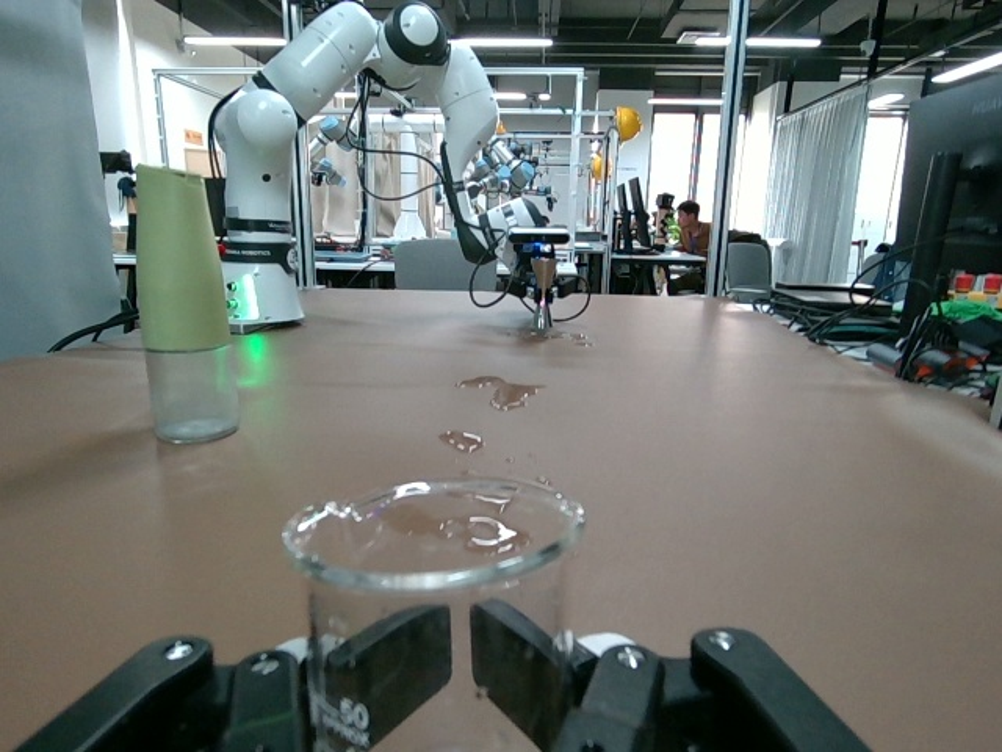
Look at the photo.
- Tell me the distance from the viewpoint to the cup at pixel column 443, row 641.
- 97 millimetres.
